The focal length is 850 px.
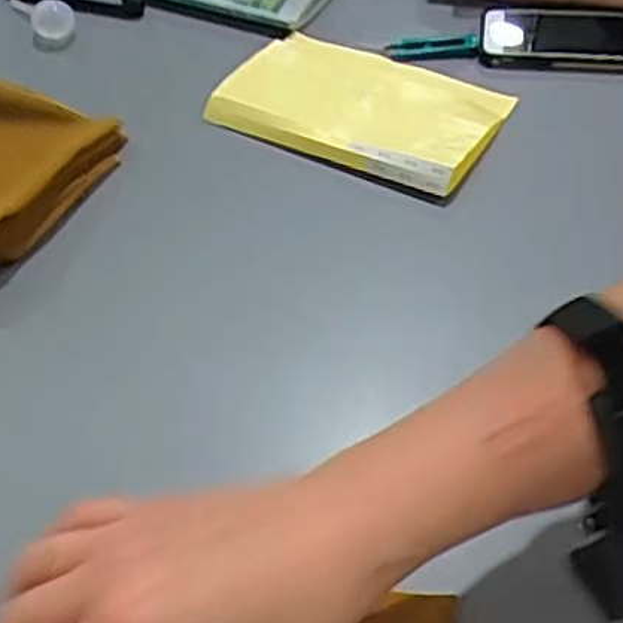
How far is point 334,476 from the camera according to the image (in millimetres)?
316

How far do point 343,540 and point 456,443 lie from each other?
0.05m

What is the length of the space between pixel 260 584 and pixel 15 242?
313mm

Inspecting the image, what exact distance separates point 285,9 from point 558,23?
217 millimetres

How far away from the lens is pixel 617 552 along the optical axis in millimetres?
314

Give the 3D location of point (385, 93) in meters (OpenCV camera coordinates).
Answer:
(0.053, -0.156, 0.605)

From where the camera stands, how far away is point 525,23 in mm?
672

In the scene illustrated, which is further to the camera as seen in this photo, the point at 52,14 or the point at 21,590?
the point at 52,14

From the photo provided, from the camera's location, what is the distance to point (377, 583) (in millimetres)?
293

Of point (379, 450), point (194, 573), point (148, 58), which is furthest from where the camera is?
point (148, 58)

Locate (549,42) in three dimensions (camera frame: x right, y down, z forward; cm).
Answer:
(19.4, -22.0, 69.4)

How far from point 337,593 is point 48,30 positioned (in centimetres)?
54.3

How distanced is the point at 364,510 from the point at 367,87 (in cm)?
38.3

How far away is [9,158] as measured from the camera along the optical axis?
1.815ft

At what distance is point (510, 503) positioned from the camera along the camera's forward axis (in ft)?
1.01

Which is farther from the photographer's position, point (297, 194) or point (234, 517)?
point (297, 194)

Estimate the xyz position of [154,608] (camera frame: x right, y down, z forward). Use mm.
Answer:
(-52, 99, 285)

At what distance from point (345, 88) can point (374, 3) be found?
5.16 inches

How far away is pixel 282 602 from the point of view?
289mm

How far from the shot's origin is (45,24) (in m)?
0.67

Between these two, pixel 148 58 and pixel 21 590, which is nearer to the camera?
pixel 21 590

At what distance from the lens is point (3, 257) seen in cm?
52.0

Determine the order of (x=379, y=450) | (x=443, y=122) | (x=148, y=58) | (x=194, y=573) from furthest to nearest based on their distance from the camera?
1. (x=148, y=58)
2. (x=443, y=122)
3. (x=379, y=450)
4. (x=194, y=573)
